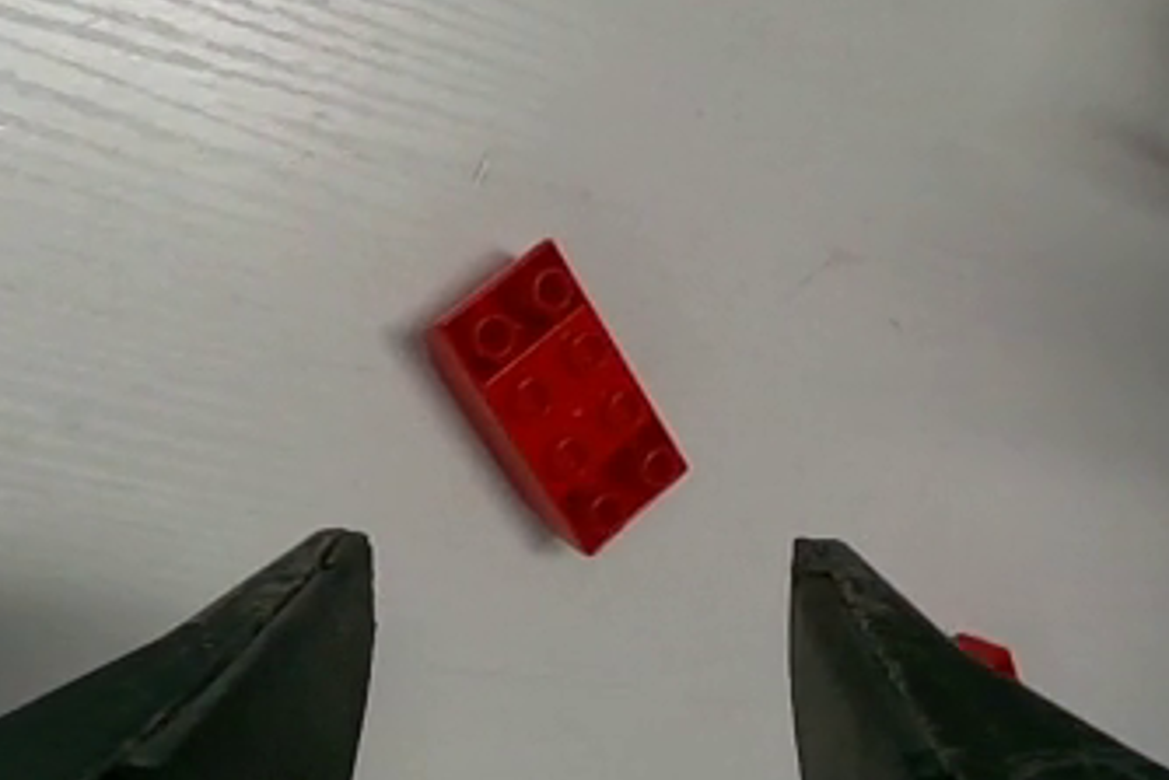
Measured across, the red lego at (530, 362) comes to 1.3 inches.
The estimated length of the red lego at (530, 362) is 2.4 inches.
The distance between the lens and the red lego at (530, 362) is 11.3 inches.
